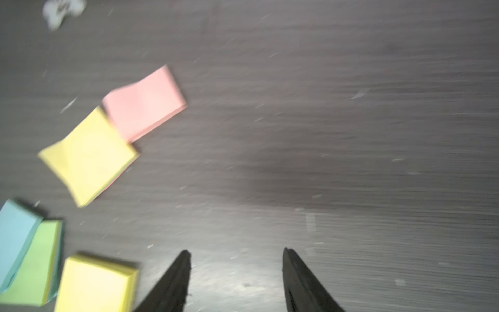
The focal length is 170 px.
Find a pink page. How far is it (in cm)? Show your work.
Location: (144, 103)
Edges: (111, 122), (178, 88)
Size in the image = √((178 − 111)² + (122 − 88)²) = 75 px
Real size ≈ 7.8 cm
Depth = focal length × real size ÷ size in the image = 170 × 7.8 ÷ 75 = 17.7 cm
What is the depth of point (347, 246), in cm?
16.9
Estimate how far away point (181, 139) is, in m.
0.196
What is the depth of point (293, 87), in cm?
19.1
